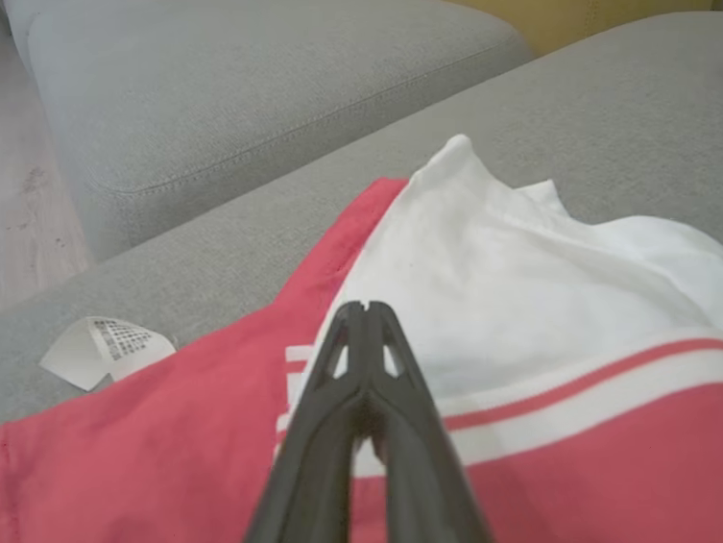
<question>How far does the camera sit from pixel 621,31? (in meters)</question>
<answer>0.437 m</answer>
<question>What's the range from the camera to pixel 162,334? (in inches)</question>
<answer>8.4 in</answer>
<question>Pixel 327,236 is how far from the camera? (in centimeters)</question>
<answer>22.8 cm</answer>
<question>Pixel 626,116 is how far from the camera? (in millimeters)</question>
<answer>288 mm</answer>
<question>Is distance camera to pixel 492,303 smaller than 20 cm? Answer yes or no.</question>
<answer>Yes</answer>
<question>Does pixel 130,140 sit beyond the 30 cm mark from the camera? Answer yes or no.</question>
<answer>Yes</answer>
